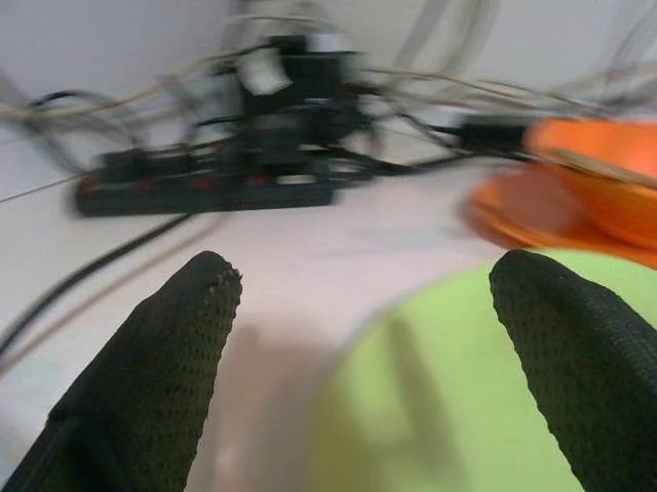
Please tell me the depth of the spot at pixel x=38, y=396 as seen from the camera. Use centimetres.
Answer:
From where the picture was taken, the spot at pixel x=38, y=396 is about 20.1 centimetres away.
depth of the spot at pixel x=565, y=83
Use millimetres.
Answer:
The camera is separated from the spot at pixel x=565, y=83 by 471 millimetres.
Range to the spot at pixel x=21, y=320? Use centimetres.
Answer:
The spot at pixel x=21, y=320 has a depth from the camera of 23.4 centimetres.
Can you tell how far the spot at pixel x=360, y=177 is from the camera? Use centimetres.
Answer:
The distance from the camera to the spot at pixel x=360, y=177 is 41.3 centimetres.
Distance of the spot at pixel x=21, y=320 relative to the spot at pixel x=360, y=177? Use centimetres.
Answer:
Taking depth into account, the spot at pixel x=360, y=177 and the spot at pixel x=21, y=320 are 29.5 centimetres apart.
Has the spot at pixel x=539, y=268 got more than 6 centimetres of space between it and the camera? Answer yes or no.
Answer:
Yes.
